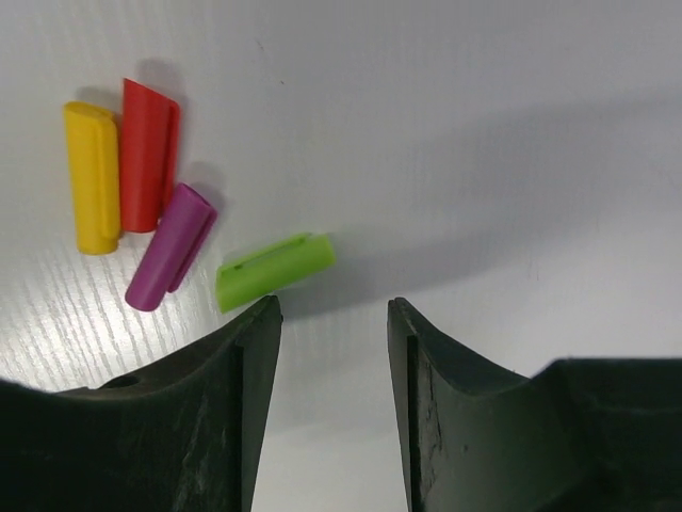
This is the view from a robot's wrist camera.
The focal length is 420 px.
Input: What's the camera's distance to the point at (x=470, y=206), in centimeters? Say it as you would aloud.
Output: Sixteen centimetres
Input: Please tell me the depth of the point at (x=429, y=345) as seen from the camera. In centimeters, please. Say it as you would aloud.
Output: Nine centimetres
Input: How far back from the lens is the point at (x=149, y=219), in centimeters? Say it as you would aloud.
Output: Thirteen centimetres
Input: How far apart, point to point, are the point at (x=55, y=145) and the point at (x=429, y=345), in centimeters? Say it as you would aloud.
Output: Twelve centimetres
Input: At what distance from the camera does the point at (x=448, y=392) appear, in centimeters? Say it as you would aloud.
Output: Seven centimetres
